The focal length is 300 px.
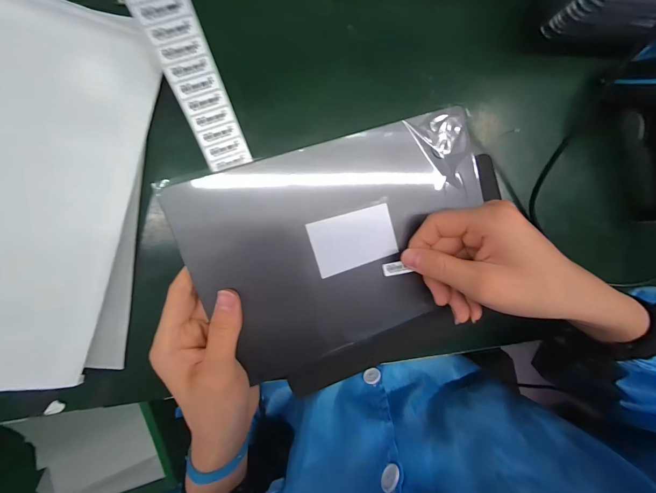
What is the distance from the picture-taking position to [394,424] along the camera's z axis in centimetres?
27.3

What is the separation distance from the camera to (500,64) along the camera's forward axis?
0.30 m

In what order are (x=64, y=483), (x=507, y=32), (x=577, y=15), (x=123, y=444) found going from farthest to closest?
(x=123, y=444) > (x=64, y=483) > (x=507, y=32) > (x=577, y=15)

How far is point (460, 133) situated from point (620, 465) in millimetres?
281

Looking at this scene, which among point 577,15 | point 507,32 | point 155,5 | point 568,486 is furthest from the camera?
point 507,32

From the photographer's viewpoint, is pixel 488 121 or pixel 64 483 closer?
pixel 488 121

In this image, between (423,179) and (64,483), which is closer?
(423,179)

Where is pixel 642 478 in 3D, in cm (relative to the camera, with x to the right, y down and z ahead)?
(21.6, 15.9, 20.8)

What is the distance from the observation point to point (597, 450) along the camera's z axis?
243 mm

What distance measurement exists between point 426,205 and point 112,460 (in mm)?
760

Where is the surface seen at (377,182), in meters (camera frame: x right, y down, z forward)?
(0.041, -0.053, 0.252)

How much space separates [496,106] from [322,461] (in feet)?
1.25

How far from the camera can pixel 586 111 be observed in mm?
311

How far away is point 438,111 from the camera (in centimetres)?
25.5

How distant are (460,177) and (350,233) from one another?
11.1 centimetres

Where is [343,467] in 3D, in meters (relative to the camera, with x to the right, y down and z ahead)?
(0.013, 0.191, 0.262)

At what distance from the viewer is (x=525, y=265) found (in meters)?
0.20

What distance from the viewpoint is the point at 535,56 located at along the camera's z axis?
0.968 feet

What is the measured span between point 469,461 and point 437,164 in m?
0.24

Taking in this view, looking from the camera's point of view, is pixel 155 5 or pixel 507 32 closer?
pixel 155 5

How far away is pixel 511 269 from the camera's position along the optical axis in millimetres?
205

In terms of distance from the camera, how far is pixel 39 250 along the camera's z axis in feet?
1.14

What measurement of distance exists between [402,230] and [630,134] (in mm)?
273
